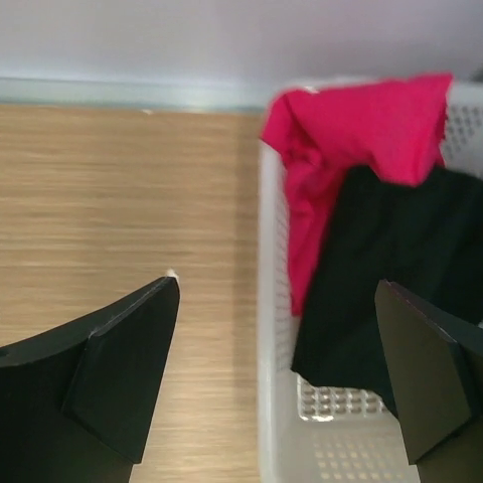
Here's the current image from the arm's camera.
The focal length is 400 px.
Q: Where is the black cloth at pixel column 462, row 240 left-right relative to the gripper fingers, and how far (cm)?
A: Right: 18 cm.
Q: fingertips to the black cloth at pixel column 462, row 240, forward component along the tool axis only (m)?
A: 0.16 m.
